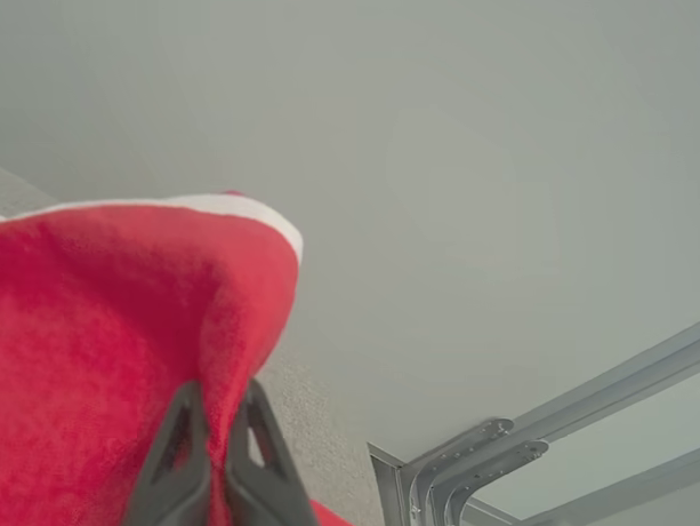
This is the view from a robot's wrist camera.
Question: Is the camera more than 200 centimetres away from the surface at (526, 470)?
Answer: No.

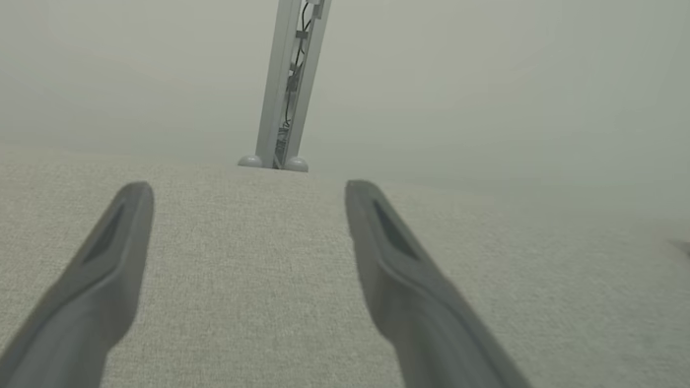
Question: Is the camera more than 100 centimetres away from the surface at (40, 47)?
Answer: No.

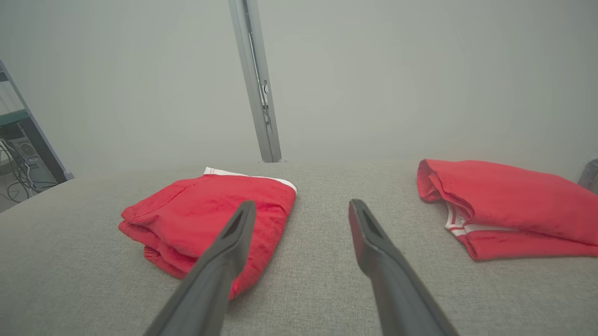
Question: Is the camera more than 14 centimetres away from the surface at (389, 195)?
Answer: Yes.

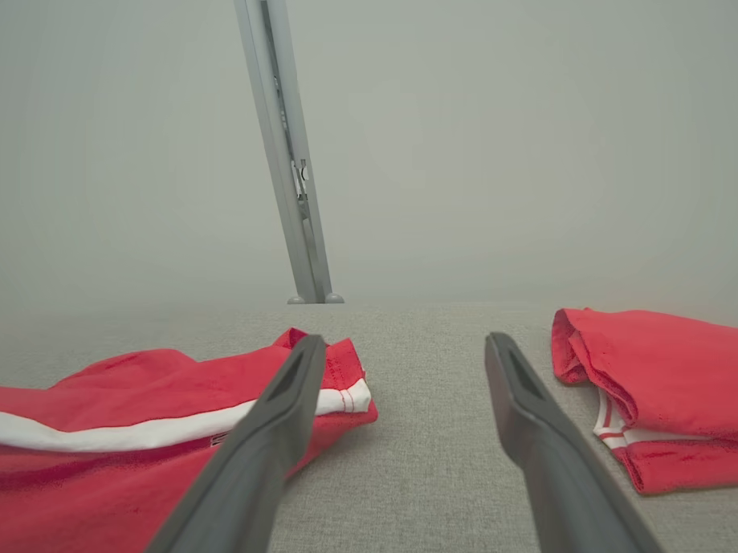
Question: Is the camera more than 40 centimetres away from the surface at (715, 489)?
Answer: No.

